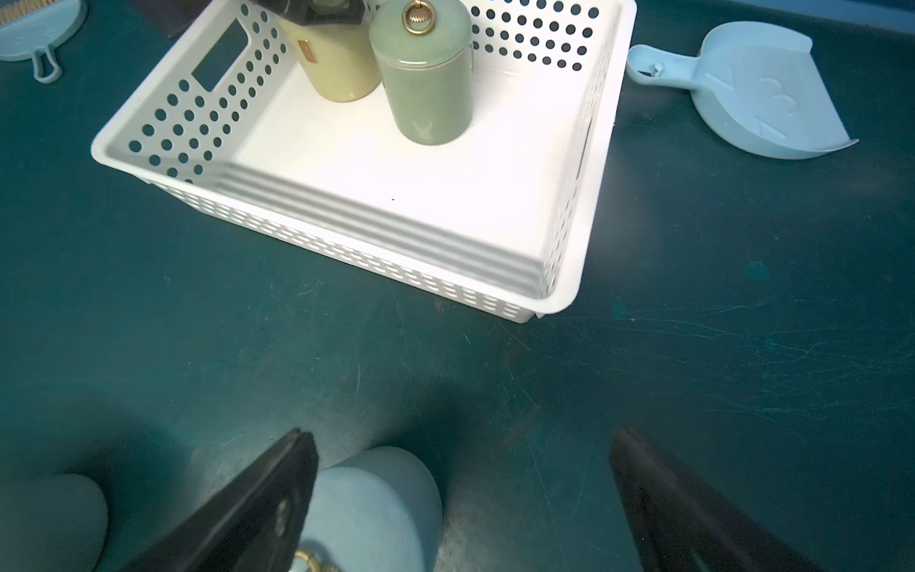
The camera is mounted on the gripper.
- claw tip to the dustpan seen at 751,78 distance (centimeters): 44
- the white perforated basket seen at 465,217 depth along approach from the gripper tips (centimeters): 22
